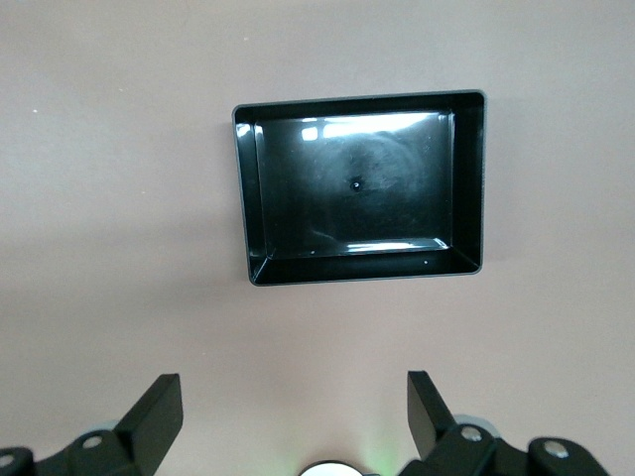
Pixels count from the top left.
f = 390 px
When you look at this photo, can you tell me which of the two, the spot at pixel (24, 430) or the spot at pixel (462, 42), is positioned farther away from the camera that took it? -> The spot at pixel (24, 430).
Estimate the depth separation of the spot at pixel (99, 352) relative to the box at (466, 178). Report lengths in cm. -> Approx. 10.9 cm.
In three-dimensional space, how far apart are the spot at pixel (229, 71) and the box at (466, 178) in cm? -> Approx. 38.2 cm.
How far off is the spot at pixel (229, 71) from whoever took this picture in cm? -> Approx. 56.5 cm.
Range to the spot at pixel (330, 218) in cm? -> Approx. 61.2 cm.
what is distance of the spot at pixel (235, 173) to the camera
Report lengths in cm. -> Approx. 59.6 cm.
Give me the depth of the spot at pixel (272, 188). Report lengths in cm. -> Approx. 60.2 cm.
